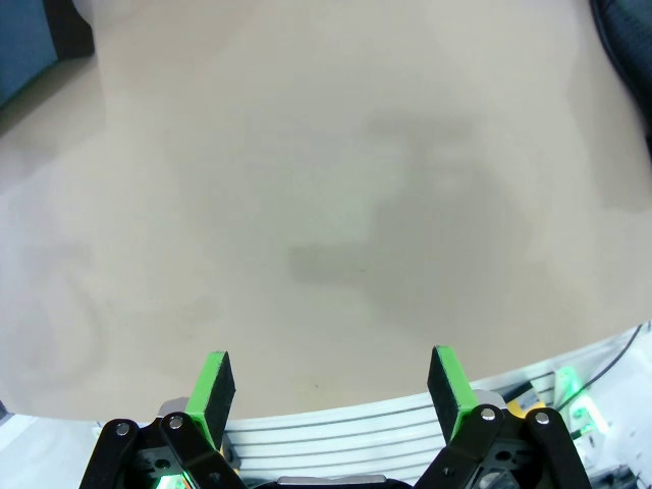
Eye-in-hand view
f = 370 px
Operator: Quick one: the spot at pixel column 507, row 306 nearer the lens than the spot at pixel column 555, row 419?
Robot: Nope.
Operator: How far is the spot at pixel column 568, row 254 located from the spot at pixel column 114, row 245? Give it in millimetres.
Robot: My estimate is 428mm.
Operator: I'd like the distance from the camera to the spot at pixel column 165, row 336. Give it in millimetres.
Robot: 342mm, roughly.
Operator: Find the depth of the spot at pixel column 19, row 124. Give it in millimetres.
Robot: The camera is 306mm from the spot at pixel column 19, row 124.
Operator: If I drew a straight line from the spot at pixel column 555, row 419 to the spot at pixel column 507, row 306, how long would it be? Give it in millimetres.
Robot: Looks like 232mm.
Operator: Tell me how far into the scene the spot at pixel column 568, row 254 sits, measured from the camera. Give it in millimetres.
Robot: Somewhere near 280mm.
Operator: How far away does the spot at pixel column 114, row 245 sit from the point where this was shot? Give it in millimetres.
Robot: Roughly 325mm from the viewpoint.
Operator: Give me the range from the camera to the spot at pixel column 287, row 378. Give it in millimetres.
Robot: That's 337mm.
